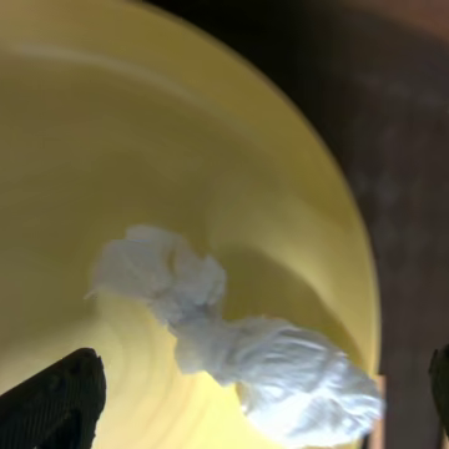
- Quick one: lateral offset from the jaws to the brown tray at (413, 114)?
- 6.0 centimetres right
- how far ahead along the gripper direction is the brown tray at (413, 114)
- 9.5 centimetres
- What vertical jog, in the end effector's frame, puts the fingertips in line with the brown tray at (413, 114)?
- 4.1 centimetres up
